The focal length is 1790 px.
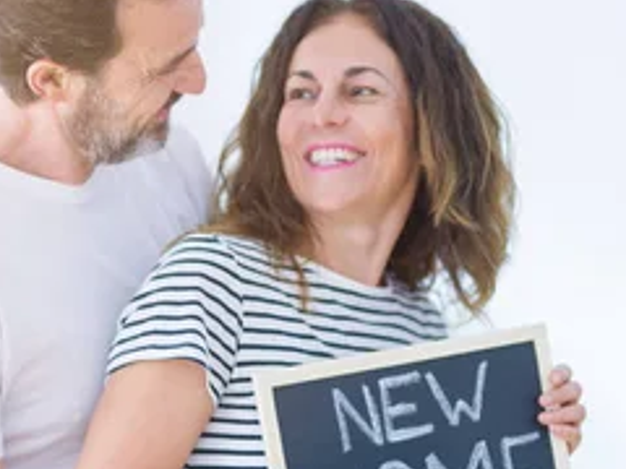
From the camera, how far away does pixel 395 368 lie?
5.23 feet

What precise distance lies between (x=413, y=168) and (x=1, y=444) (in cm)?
49

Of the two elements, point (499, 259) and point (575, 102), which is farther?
point (575, 102)

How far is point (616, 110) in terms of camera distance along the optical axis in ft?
13.0

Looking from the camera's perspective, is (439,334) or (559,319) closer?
(439,334)

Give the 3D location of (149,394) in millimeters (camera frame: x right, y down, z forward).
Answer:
(-136, 134, 1487)

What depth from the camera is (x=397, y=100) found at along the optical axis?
5.59ft

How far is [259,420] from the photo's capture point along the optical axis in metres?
1.54

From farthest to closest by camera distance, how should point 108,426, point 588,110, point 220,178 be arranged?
point 588,110 → point 220,178 → point 108,426

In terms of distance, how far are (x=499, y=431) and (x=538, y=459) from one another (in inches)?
2.1

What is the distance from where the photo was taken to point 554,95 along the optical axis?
4.02 m

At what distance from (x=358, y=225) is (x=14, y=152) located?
33cm

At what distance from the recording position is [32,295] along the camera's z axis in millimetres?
1567

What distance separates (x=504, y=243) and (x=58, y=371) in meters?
0.51

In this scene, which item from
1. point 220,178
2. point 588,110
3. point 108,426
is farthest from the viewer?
point 588,110

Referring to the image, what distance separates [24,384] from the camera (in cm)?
157

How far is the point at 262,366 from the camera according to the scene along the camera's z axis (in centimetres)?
157

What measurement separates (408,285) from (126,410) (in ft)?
1.37

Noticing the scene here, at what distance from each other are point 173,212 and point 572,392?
43 centimetres

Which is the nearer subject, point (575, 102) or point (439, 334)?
point (439, 334)

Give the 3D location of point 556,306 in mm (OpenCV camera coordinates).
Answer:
(552, 162, 4049)

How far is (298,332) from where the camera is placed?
5.29 ft

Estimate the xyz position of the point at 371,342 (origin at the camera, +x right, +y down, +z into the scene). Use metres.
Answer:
(0.05, 0.10, 1.67)
